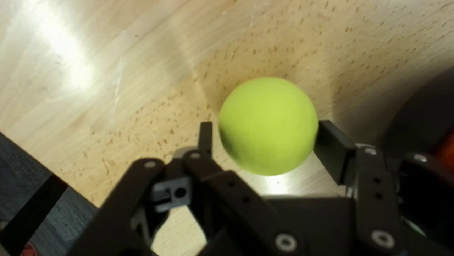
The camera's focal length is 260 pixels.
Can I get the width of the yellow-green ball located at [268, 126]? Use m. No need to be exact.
0.06 metres.
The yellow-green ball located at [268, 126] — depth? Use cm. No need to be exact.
14 centimetres.
